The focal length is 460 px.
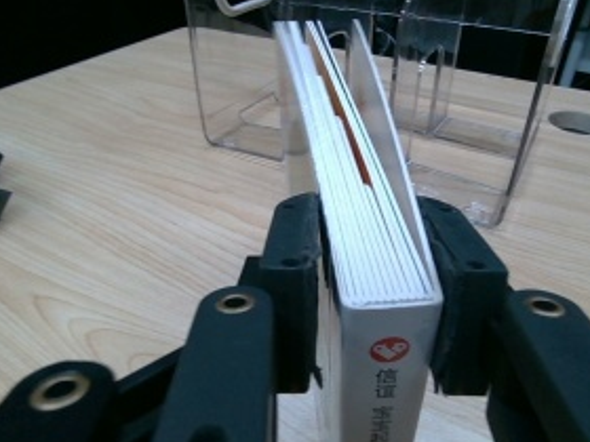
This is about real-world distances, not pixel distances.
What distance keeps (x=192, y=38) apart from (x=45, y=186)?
155 millimetres

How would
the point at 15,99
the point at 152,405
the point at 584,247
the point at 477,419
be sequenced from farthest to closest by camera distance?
the point at 15,99
the point at 584,247
the point at 477,419
the point at 152,405

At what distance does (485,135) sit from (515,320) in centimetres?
34.7

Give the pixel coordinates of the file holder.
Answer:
(468,62)

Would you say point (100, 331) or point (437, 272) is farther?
point (100, 331)

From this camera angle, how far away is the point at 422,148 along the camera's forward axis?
0.367 meters

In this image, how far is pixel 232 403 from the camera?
5.3cm

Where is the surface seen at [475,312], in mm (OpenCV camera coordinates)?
(30, 15, 75)

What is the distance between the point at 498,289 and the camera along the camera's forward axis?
2.91 inches

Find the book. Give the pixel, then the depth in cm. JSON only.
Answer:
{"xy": [359, 209], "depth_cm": 9.8}

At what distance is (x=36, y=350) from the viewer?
0.229 metres

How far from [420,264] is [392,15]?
35.1cm

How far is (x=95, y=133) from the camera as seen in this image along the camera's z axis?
0.419 m

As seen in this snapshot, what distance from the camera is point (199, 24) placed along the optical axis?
33.6 cm

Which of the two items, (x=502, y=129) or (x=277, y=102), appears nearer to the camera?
(x=502, y=129)

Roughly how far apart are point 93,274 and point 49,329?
0.040 meters

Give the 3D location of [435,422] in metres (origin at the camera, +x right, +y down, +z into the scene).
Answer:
(0.058, 0.083, 0.185)

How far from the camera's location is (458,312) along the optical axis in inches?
2.97

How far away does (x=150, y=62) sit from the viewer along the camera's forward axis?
1.877 feet
